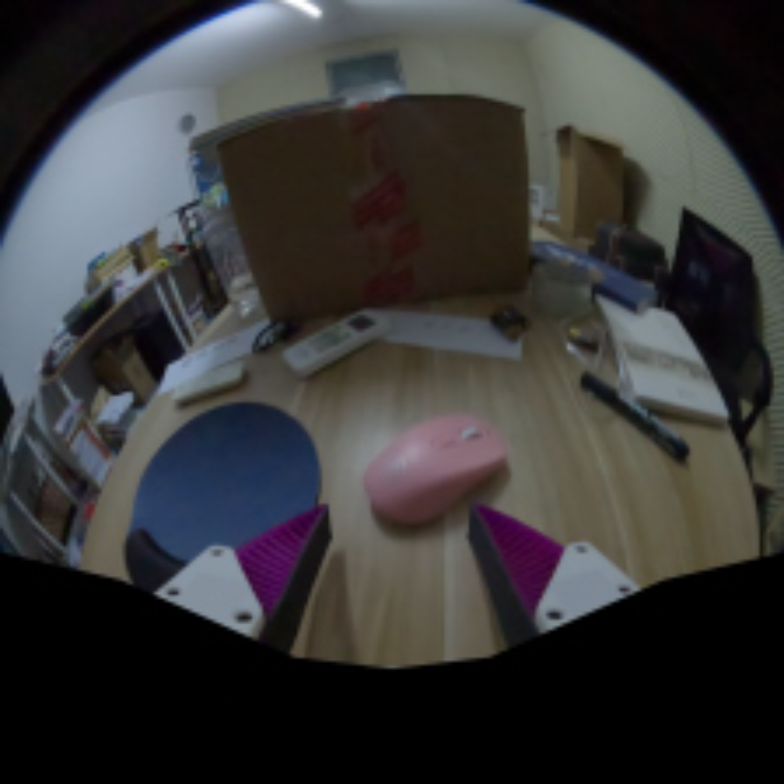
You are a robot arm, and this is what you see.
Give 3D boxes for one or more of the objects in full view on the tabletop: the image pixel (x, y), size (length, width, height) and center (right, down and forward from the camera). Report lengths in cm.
1. pink computer mouse: [432, 463], [10.5, 5.8, 3.3], [3.2, 5.5, 21.6] cm

